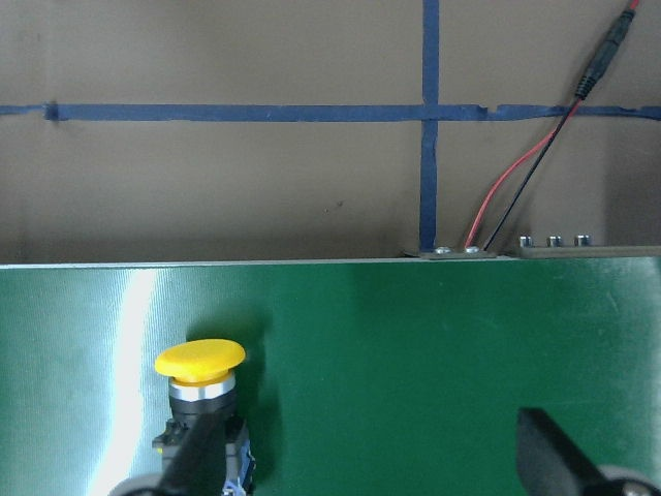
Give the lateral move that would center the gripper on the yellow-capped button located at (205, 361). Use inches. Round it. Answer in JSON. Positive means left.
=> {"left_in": 3}
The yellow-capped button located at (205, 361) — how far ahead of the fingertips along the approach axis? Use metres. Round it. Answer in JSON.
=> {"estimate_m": 0.06}
